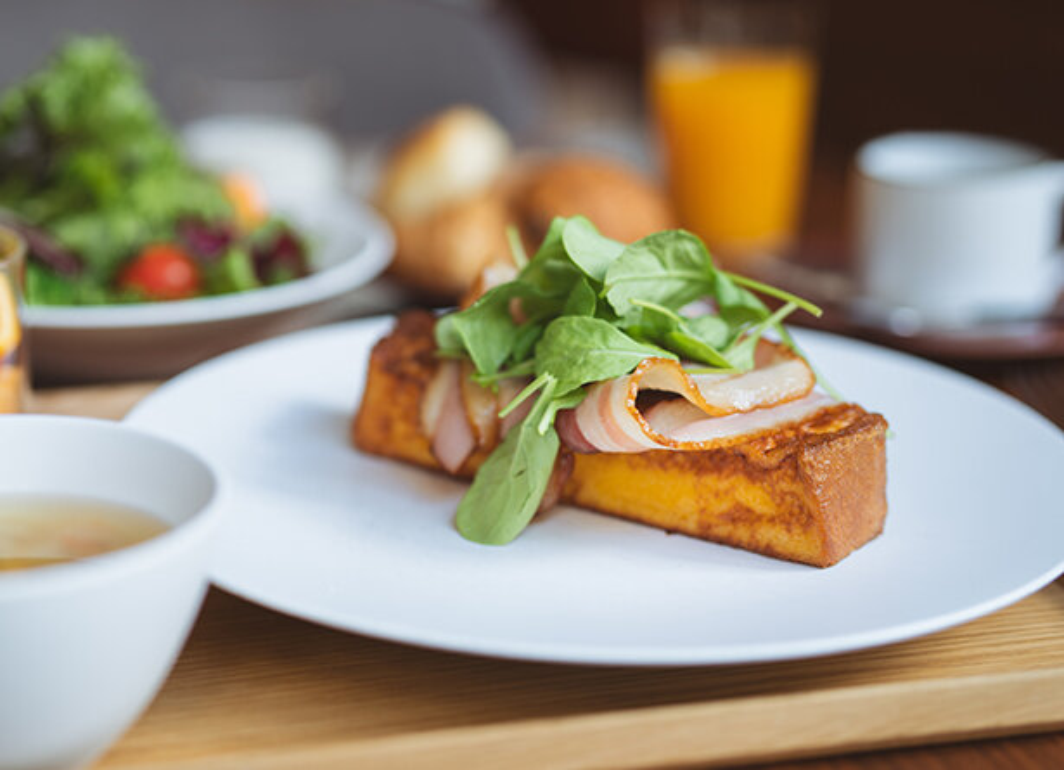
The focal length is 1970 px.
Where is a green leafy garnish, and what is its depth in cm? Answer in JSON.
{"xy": [592, 345], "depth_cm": 48.5}
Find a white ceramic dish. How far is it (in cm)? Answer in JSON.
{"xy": [213, 317], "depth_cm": 64.5}
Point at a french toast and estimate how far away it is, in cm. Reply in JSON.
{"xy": [673, 488], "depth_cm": 49.6}
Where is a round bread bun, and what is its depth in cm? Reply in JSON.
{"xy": [589, 198], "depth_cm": 80.8}
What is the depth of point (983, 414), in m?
0.546
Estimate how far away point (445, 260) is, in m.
0.791
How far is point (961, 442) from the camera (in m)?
0.532
